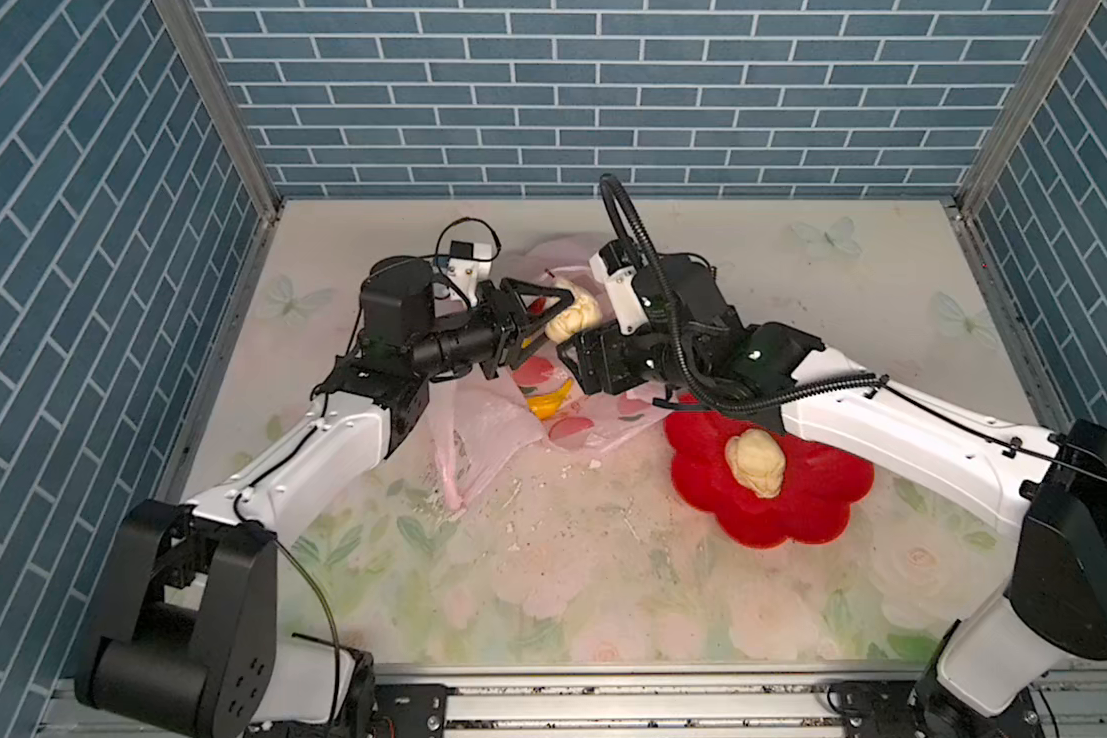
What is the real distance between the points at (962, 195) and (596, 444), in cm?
80.5
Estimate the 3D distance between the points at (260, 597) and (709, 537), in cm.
56.7
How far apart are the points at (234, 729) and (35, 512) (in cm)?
45.9
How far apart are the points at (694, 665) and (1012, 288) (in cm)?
77.9
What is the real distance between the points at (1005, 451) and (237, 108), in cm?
108.9
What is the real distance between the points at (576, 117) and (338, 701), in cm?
81.5
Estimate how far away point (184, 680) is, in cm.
42.5
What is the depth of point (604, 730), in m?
0.761
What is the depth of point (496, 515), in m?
0.895
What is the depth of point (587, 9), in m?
0.998
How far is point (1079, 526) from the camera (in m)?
0.434
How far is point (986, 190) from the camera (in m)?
1.241
